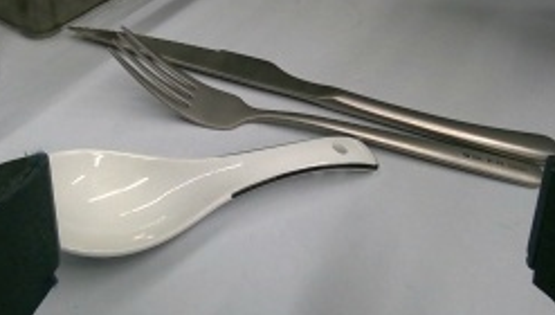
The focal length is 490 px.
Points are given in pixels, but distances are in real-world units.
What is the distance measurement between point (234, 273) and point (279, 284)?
0.59 inches

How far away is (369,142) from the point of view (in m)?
0.210

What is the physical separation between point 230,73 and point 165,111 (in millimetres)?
37

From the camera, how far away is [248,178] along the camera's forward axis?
0.173 m

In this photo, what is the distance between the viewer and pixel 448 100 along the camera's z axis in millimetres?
246

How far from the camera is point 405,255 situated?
0.177 metres

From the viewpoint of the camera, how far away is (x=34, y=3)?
0.205m

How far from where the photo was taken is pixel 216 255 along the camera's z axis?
0.530 feet

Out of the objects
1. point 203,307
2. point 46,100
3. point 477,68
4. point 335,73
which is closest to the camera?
point 203,307

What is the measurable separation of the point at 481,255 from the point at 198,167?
108mm

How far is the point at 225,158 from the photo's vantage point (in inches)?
6.97

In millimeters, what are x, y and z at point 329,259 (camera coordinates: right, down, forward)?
(17, 35, 170)

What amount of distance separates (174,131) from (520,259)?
0.459 ft

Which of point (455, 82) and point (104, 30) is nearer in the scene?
point (104, 30)

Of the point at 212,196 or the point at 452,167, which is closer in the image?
the point at 212,196

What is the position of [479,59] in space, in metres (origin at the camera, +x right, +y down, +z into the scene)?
(0.113, -0.055, 0.278)

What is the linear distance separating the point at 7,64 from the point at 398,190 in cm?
17.4

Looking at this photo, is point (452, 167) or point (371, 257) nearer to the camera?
point (371, 257)

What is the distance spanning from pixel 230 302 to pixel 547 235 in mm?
96

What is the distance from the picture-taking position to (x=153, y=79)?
8.08 inches

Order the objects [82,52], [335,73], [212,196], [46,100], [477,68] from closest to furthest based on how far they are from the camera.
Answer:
[212,196], [46,100], [82,52], [335,73], [477,68]

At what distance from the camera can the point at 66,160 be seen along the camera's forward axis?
15.4cm

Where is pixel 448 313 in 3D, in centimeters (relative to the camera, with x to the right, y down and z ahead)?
(5.6, 5.1, 16.5)
